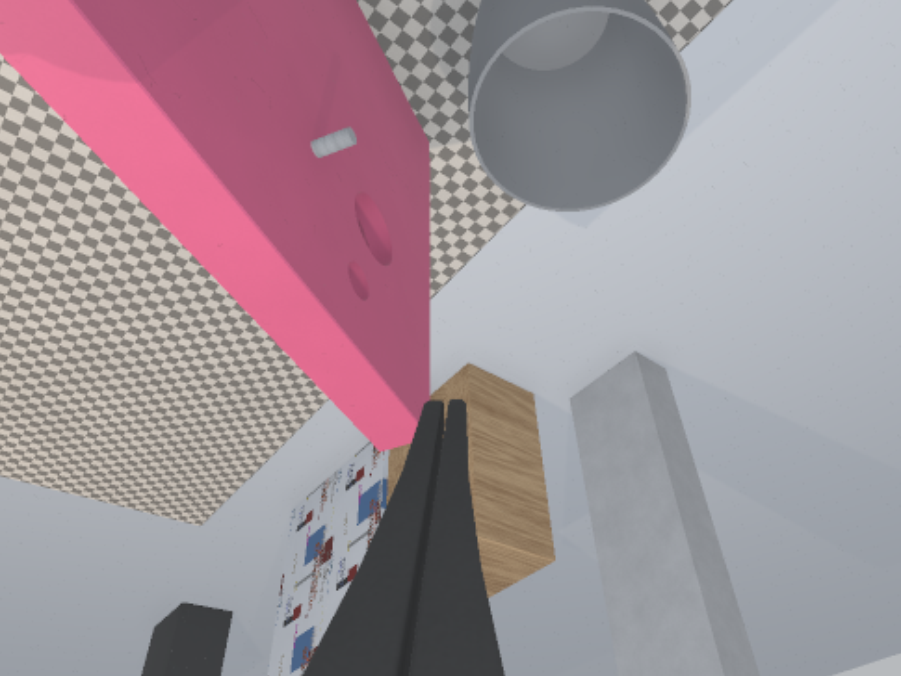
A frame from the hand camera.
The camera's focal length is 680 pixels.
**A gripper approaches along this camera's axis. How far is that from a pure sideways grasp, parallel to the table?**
approx. 43 deg

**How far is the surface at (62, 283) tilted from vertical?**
approx. 90 deg

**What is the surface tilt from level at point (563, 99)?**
approx. 81 deg

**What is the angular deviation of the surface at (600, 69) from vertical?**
approx. 9 deg

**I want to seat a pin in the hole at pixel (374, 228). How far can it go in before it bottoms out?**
approx. 10 millimeters

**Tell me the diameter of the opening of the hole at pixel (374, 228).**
approx. 30 millimeters

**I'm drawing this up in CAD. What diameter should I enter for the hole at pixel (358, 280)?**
approx. 14 millimeters

